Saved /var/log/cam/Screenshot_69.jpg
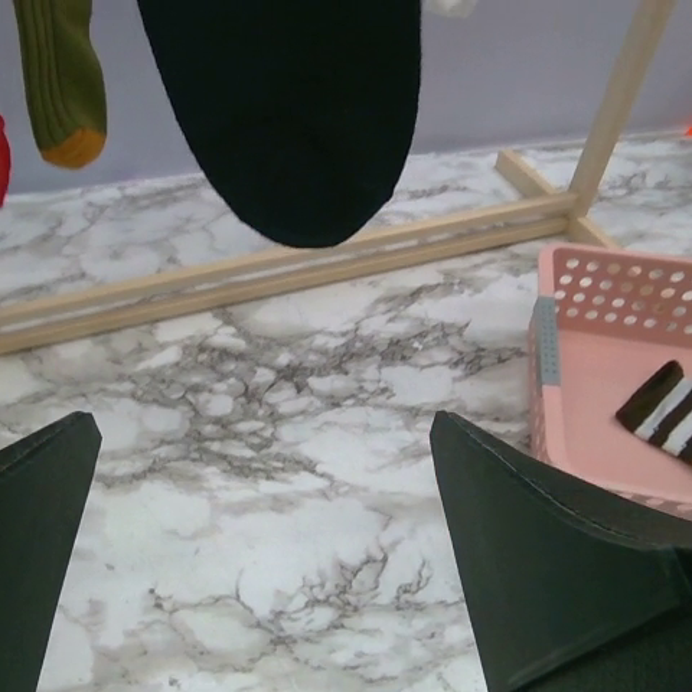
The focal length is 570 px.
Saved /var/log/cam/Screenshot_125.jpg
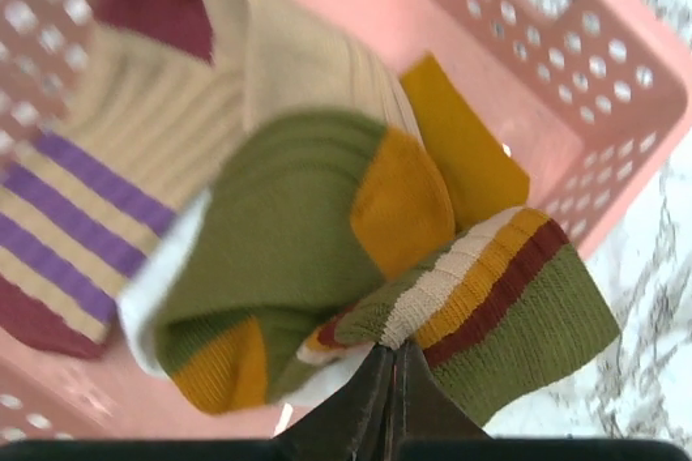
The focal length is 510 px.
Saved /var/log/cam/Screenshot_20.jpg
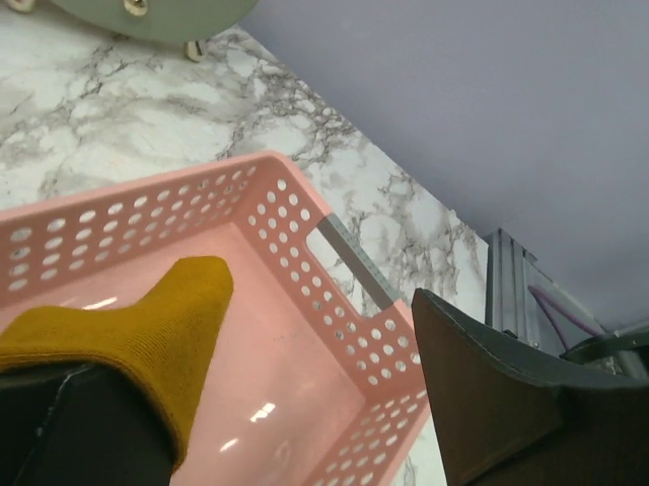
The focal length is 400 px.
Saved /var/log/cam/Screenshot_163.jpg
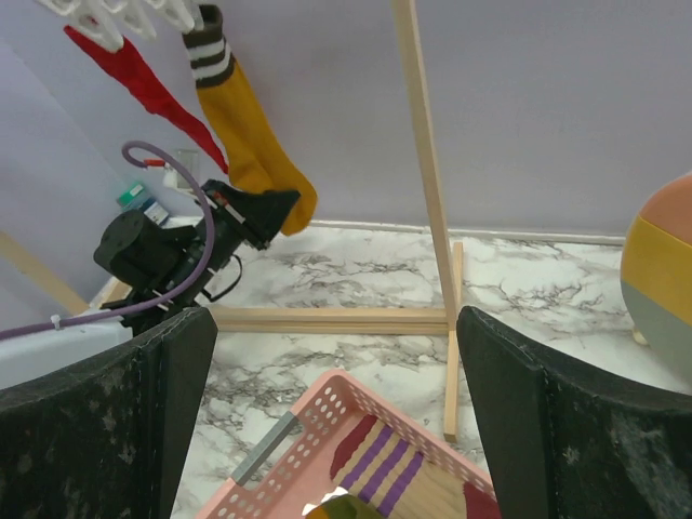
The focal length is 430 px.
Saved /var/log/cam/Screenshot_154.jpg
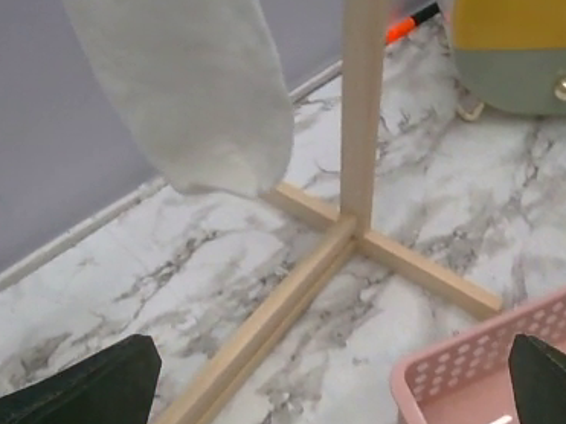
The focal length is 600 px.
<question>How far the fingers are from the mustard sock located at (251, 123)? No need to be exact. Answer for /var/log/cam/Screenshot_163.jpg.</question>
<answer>Approximately 15 inches.</answer>
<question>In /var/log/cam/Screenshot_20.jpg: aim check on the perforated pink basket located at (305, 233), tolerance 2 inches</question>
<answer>No.</answer>
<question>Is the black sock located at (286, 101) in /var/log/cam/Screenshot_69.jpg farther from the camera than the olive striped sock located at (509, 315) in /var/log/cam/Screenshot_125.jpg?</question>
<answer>Yes.</answer>
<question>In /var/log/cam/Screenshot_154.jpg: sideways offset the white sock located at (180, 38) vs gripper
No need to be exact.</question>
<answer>Left: 2 inches.</answer>
